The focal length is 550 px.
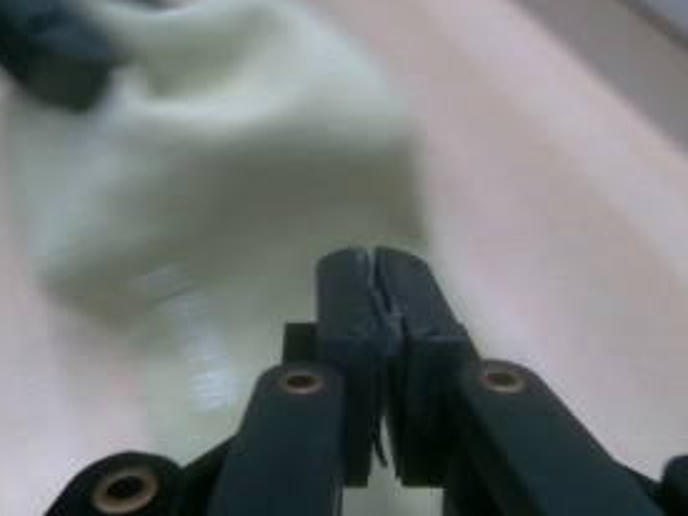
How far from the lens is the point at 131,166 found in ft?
0.251

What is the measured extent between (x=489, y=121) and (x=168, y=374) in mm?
117

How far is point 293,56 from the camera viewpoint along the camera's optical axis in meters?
0.079

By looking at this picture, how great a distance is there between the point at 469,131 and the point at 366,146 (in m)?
0.089

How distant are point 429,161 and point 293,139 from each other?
0.086 meters

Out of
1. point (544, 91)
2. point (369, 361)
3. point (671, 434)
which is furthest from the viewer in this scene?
point (544, 91)

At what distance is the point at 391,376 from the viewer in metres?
0.077

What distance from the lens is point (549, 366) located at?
0.128 meters

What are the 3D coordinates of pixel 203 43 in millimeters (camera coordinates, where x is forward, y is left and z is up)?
(78, 21, 31)

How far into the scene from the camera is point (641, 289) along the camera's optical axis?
0.137 m

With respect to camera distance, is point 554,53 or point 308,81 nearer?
point 308,81

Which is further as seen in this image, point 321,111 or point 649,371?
point 649,371

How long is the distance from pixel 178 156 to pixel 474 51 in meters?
0.136

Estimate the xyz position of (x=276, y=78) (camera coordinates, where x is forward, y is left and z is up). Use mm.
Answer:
(79, 10, 26)

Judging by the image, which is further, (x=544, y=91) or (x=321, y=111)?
(x=544, y=91)

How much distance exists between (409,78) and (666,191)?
0.082 meters

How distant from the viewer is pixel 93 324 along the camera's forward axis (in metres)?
0.137

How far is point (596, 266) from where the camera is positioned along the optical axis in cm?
14.1

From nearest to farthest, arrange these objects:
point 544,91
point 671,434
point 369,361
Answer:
point 369,361 → point 671,434 → point 544,91

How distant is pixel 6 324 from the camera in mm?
138

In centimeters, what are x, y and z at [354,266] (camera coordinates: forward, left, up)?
(9.0, -0.1, -0.1)

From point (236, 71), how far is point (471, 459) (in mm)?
62

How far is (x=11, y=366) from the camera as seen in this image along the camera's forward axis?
0.133 metres
